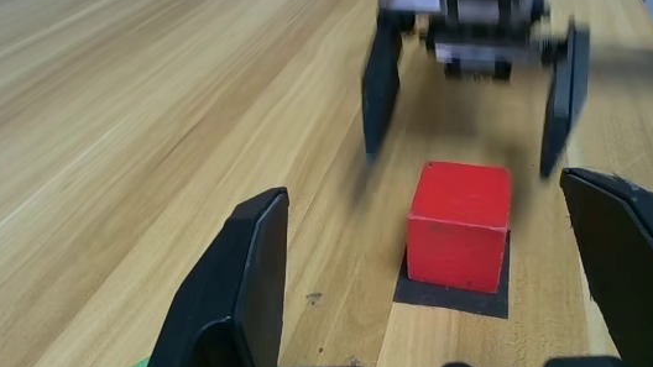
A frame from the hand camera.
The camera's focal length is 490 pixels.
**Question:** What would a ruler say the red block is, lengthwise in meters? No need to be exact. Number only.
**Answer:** 0.06

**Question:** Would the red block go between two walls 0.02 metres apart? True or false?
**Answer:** false

